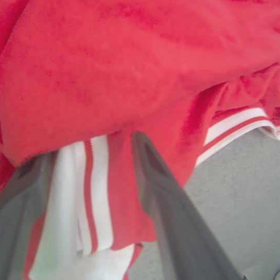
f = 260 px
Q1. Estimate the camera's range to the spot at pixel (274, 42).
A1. About 19.8 centimeters

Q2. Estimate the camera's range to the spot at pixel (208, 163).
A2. About 21.0 centimeters

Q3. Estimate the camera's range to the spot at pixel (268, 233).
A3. About 28.7 centimeters

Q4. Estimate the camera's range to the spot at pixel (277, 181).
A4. About 27.4 centimeters

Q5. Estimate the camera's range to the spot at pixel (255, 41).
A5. About 18.5 centimeters

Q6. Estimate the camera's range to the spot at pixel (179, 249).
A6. About 6.8 centimeters

